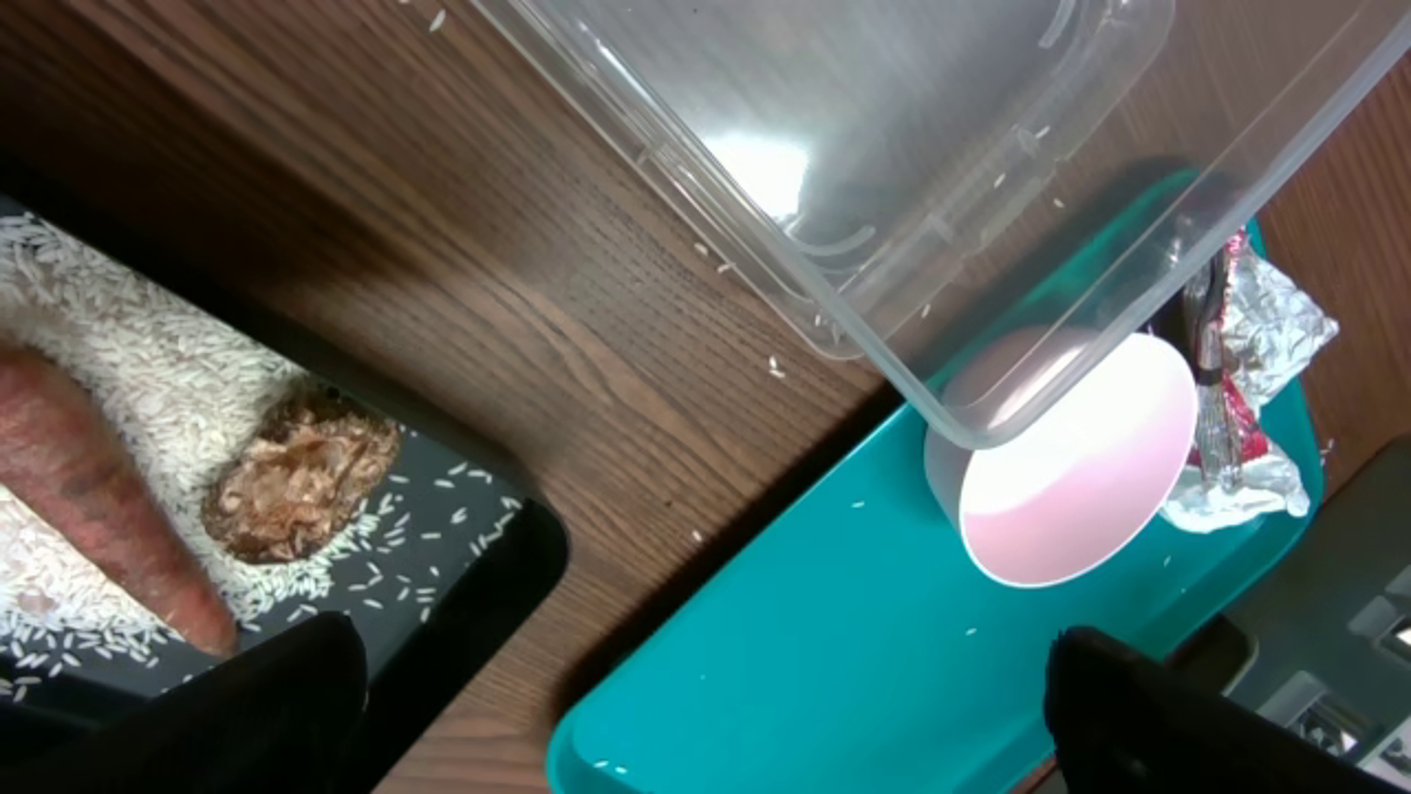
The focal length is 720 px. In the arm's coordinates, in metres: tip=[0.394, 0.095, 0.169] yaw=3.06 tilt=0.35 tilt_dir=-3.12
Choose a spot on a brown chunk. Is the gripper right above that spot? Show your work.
Brown chunk: at (320, 453)
Where the gripper would land: (533, 300)
Gap right in the image ≈ -0.070 m
Gap up in the image ≈ -0.035 m
Image right, in the arm's axes = (cos(yaw), sin(yaw)) = (cos(3.06), sin(3.06)) = (-0.997, 0.082)
Image up, in the arm's axes = (-sin(yaw), cos(yaw)) = (-0.082, -0.997)
Move = gap right × image right + gap up × image up = -0.070 × (-0.997, 0.082) + (-0.035) × (-0.082, -0.997) = (0.073, 0.029) m
New position = tip + move = (0.394, 0.095) + (0.073, 0.029) = (0.467, 0.124) m
Distance to move = √(0.073² + 0.029²) = 0.079 m
Lined up (within 0.02 m)? 0.079 ≥ 0.02, so no
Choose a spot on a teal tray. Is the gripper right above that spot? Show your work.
Teal tray: at (841, 673)
Where the gripper would land: (533, 300)
Gap right in the image ≈ 0.139 m
Gap up in the image ≈ -0.214 m
Image right, in the arm's axes = (cos(yaw), sin(yaw)) = (cos(3.06), sin(3.06)) = (-0.997, 0.082)
Image up, in the arm's axes = (-sin(yaw), cos(yaw)) = (-0.082, -0.997)
Move = gap right × image right + gap up × image up = 0.139 × (-0.997, 0.082) + (-0.214) × (-0.082, -0.997) = (-0.121, 0.225) m
New position = tip + move = (0.394, 0.095) + (-0.121, 0.225) = (0.273, 0.320) m
Distance to move = √((-0.121)² + 0.225²) = 0.255 m
Lined up (within 0.02 m)? 0.255 ≥ 0.02, so no
